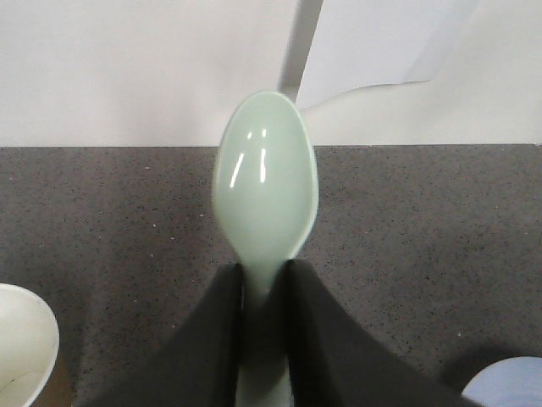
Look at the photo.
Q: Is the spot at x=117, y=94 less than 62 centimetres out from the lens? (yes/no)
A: yes
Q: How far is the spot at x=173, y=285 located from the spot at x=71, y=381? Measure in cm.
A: 11.0
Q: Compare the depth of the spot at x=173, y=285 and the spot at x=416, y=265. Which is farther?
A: spot at x=416, y=265
